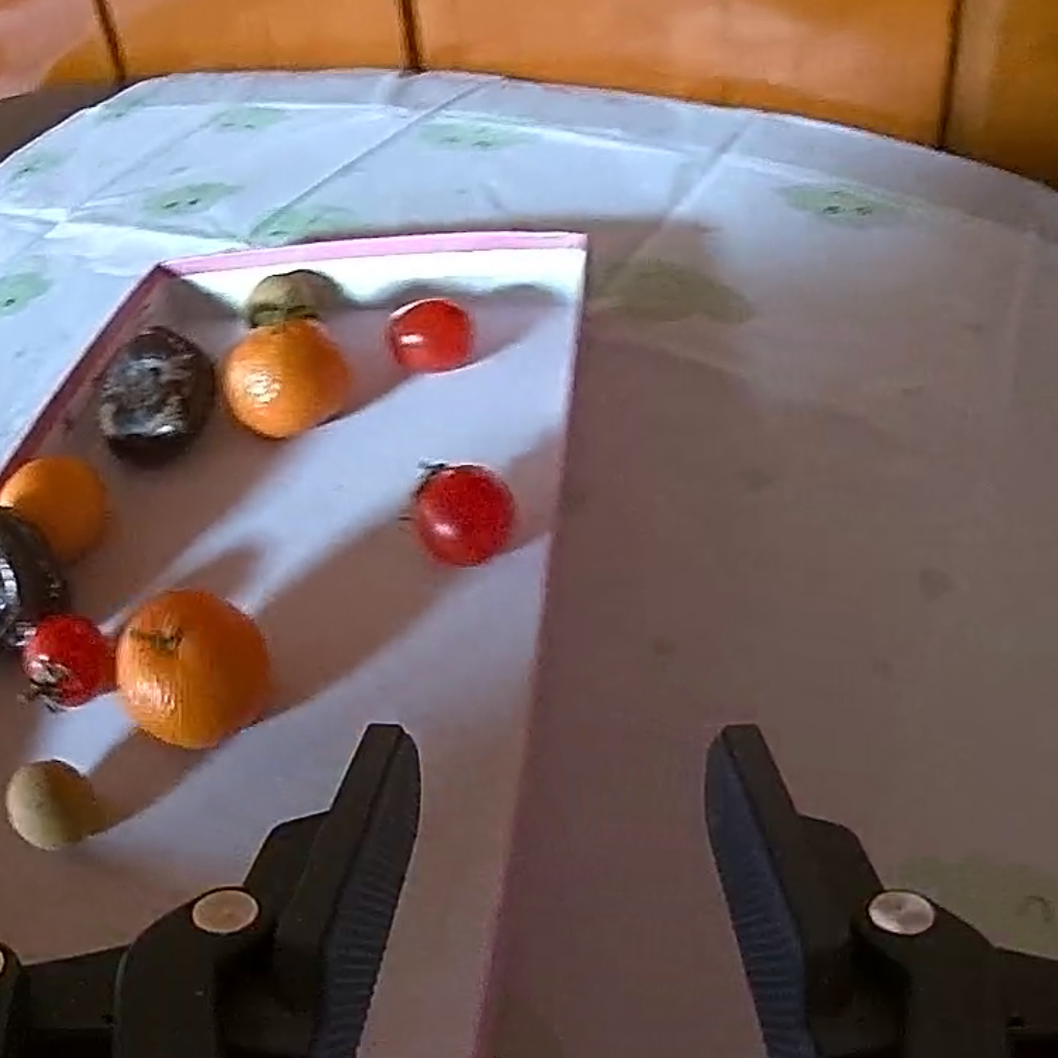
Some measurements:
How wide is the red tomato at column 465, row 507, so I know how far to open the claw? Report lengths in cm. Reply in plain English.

roughly 2.9 centimeters

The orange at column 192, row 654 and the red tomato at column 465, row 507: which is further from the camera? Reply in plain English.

The red tomato sits farther back.

